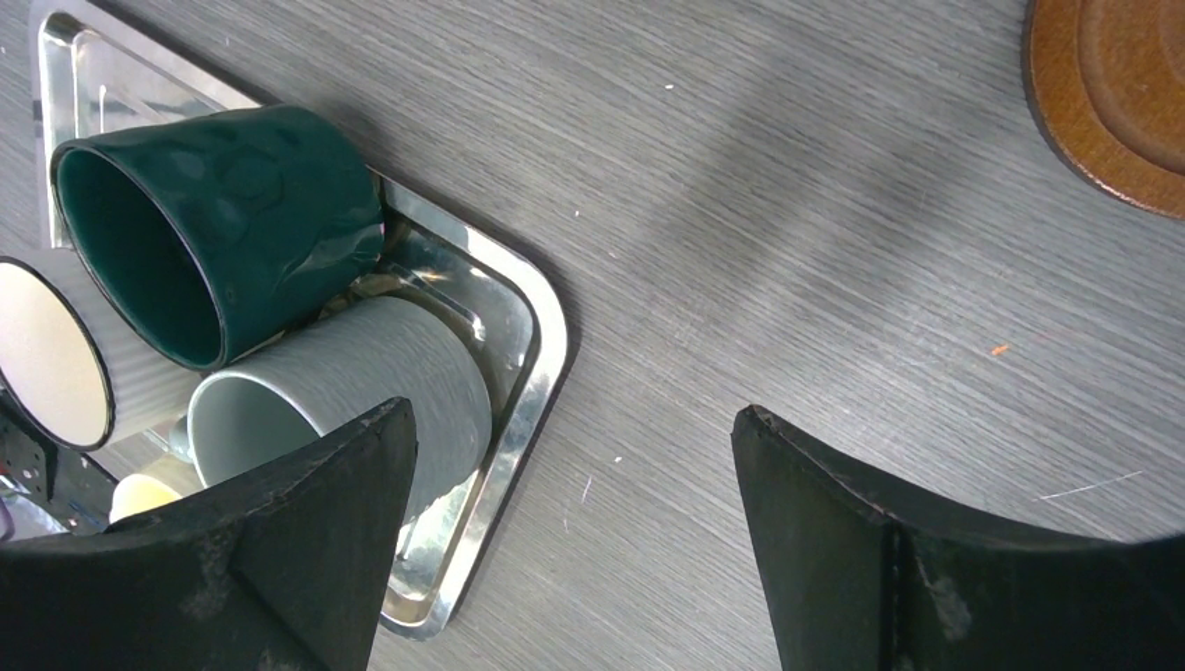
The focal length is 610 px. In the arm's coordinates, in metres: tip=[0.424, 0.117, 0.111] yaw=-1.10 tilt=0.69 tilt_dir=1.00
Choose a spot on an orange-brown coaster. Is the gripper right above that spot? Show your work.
Orange-brown coaster: at (1104, 59)
Where the gripper would land: (673, 321)
Gap right in the image: about 0.114 m
Gap up in the image: about 0.085 m
Image right, in the arm's axes = (cos(yaw), sin(yaw)) = (cos(-1.10), sin(-1.10)) = (0.454, -0.891)
Image up, in the arm's axes = (-sin(yaw), cos(yaw)) = (0.891, 0.454)
Move = gap right * image right + gap up * image up = 0.114 * (0.454, -0.891) + 0.085 * (0.891, 0.454) = (0.127, -0.063) m
New position = tip + move = (0.424, 0.117) + (0.127, -0.063) = (0.551, 0.054) m
Distance to move = sqrt(0.127^2 + (-0.063)^2) = 0.142 m
Lined up (within 0.02 m)? 0.142 >= 0.02, so no
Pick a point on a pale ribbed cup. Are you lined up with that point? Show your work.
Pale ribbed cup: at (92, 383)
Where the gripper would land: (673, 321)
Gap right in the image: about -0.218 m
Gap up in the image: about -0.026 m
Image right, in the arm's axes = (cos(yaw), sin(yaw)) = (cos(-1.10), sin(-1.10)) = (0.454, -0.891)
Image up, in the arm's axes = (-sin(yaw), cos(yaw)) = (0.891, 0.454)
Move = gap right * image right + gap up * image up = -0.218 * (0.454, -0.891) + (-0.026) * (0.891, 0.454) = (-0.122, 0.182) m
New position = tip + move = (0.424, 0.117) + (-0.122, 0.182) = (0.302, 0.299) m
Distance to move = sqrt((-0.122)^2 + 0.182^2) = 0.219 m
Lined up (within 0.02 m)? 0.219 >= 0.02, so no
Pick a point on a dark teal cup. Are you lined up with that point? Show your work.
Dark teal cup: at (220, 208)
Where the gripper would land: (673, 321)
Gap right in the image: about -0.138 m
Gap up in the image: about 0.046 m
Image right, in the arm's axes = (cos(yaw), sin(yaw)) = (cos(-1.10), sin(-1.10)) = (0.454, -0.891)
Image up, in the arm's axes = (-sin(yaw), cos(yaw)) = (0.891, 0.454)
Move = gap right * image right + gap up * image up = -0.138 * (0.454, -0.891) + 0.046 * (0.891, 0.454) = (-0.022, 0.144) m
New position = tip + move = (0.424, 0.117) + (-0.022, 0.144) = (0.402, 0.261) m
Distance to move = sqrt((-0.022)^2 + 0.144^2) = 0.146 m
Lined up (within 0.02 m)? 0.146 >= 0.02, so no
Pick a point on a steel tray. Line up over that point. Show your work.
Steel tray: at (112, 83)
Where the gripper would land: (673, 321)
Gap right in the image: about -0.314 m
Gap up in the image: about 0.102 m
Image right, in the arm's axes = (cos(yaw), sin(yaw)) = (cos(-1.10), sin(-1.10)) = (0.454, -0.891)
Image up, in the arm's axes = (-sin(yaw), cos(yaw)) = (0.891, 0.454)
Move = gap right * image right + gap up * image up = -0.314 * (0.454, -0.891) + 0.102 * (0.891, 0.454) = (-0.052, 0.326) m
New position = tip + move = (0.424, 0.117) + (-0.052, 0.326) = (0.372, 0.443) m
Distance to move = sqrt((-0.052)^2 + 0.326^2) = 0.330 m
Lined up before moving (within 0.02 m)? 0.330 >= 0.02, so no
